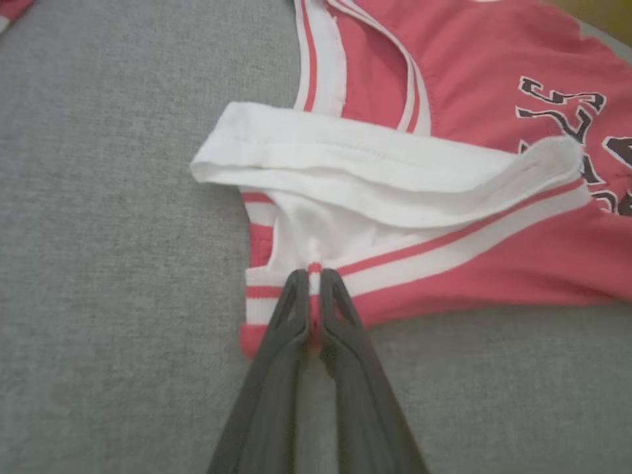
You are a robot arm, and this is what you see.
From the camera, how far is the point at (381, 289)? Answer: 111 mm.
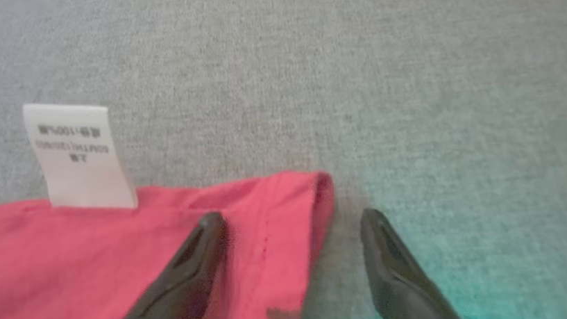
From the camera, how far is the point at (451, 35)? Answer: 134 mm.
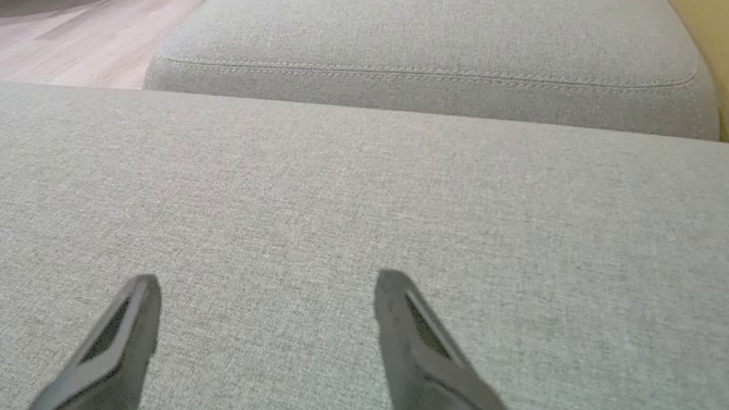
From the camera, how far is the point at (85, 119)? Answer: 337 mm.
